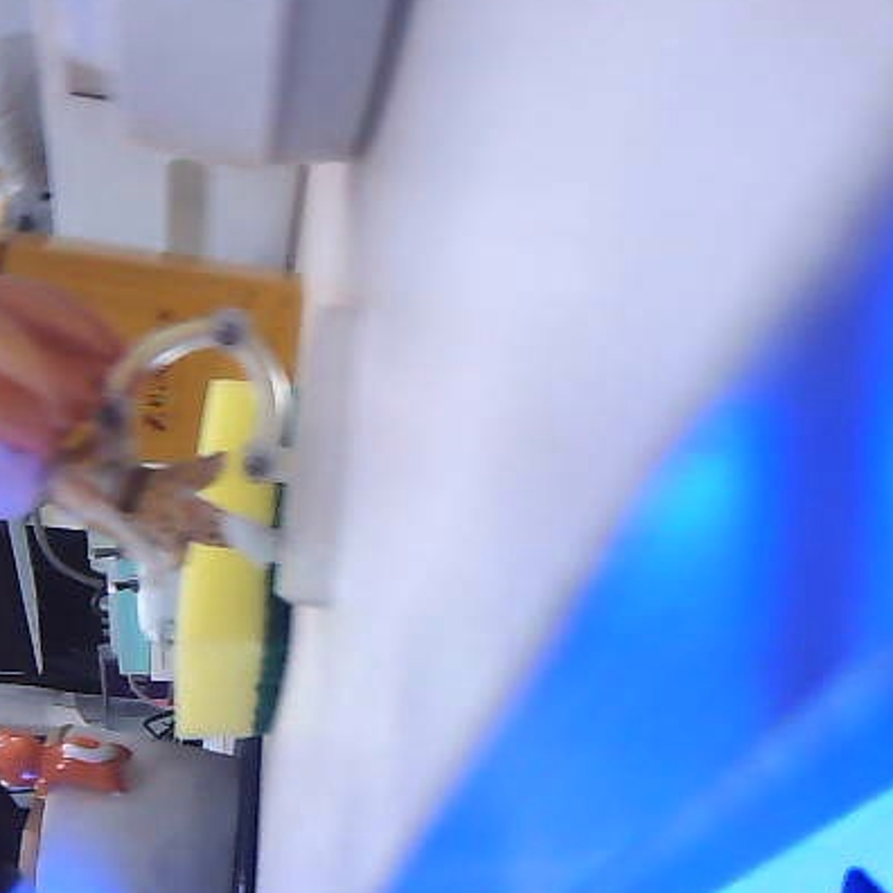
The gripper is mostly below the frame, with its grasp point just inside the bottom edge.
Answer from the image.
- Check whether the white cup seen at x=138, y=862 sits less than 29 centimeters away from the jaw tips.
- no
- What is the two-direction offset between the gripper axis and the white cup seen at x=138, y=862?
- left: 15.1 centimeters, down: 26.1 centimeters
